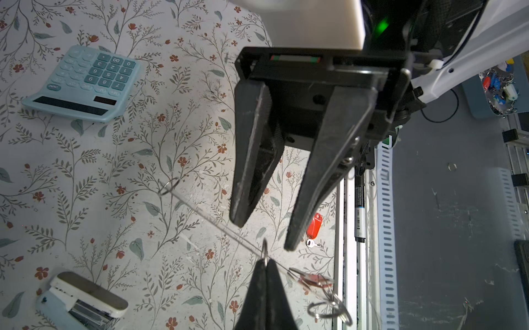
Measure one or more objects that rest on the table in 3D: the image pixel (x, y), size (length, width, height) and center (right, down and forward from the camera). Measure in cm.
1. light blue calculator: [88, 84], [13.7, 13.1, 4.2], [-30.3, -13.2, 32.5] cm

